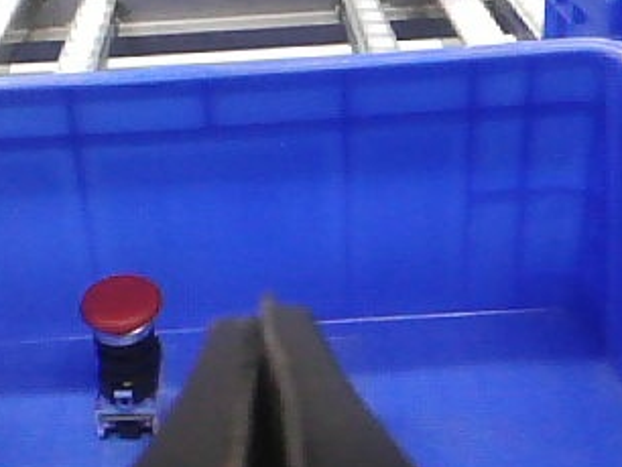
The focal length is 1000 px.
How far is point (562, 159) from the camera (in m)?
0.522
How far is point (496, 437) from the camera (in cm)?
48.2
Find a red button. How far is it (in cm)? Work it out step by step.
Position in the image: (122, 301)
Edge pixels: (82, 304), (161, 304)
Span in the image = 161 - 82 = 79 px
Actual span ~ 3.8 cm
Depth = focal length * actual span / span in the image = 1000 * 3.8 / 79 = 48.1 cm
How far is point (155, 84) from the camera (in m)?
0.498
